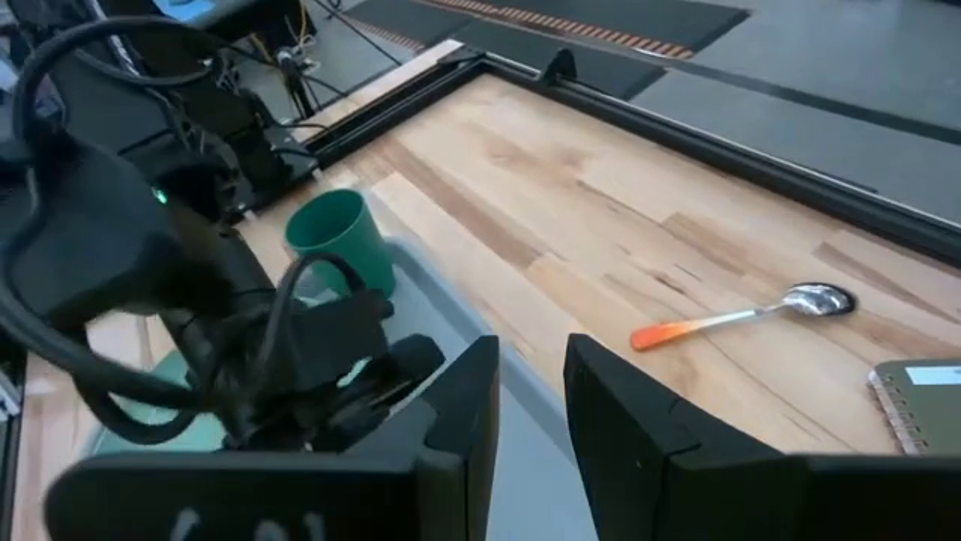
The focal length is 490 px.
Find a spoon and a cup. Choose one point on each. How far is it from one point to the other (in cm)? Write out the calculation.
Spoon: pixel (816, 299), depth ~ 37.1 cm
Cup: pixel (338, 205), depth ~ 48.2 cm
Difference in the image plane ~ 41.0 cm
Depth difference = 48.2 - 37.1 = 11.1 cm
Distance = sqrt(difference in the image plane**2 + depth difference**2) = sqrt(41.0**2 + 11.1**2) = 42.5 cm
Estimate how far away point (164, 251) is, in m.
0.184
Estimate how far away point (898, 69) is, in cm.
204.7
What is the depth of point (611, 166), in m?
0.559
